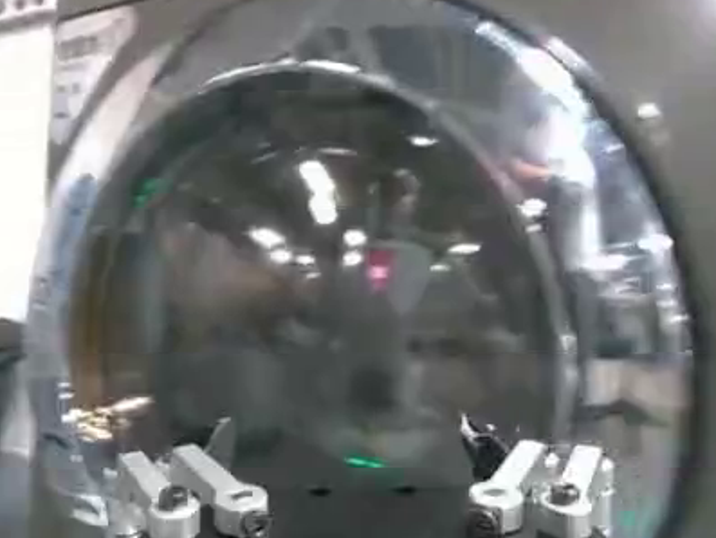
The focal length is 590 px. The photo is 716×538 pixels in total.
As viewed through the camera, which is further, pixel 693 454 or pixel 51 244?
pixel 51 244

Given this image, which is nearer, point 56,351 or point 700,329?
point 700,329

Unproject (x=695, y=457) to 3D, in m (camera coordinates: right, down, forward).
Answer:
(0.194, 0.108, 0.344)

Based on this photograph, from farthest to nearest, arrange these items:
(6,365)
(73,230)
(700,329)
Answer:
(6,365) > (73,230) > (700,329)

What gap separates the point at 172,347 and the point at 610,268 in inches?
14.46

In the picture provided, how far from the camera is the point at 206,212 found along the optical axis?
19.69 inches

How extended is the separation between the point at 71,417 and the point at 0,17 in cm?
181.5

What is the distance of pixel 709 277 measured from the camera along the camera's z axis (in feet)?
1.12

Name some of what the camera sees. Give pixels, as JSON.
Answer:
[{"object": "dryer door", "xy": [354, 293]}]

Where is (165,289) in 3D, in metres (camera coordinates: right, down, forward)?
(-0.175, 0.019, 0.521)

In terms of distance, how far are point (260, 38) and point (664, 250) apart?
31.5cm

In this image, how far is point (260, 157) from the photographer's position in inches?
18.59

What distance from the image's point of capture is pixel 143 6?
1.679 ft

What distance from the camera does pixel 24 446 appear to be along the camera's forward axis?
1750 mm

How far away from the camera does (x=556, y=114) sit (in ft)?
1.22

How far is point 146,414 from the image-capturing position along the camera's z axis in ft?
1.73

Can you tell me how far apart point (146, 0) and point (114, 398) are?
35.4 cm

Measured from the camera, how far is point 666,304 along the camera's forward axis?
0.35 m
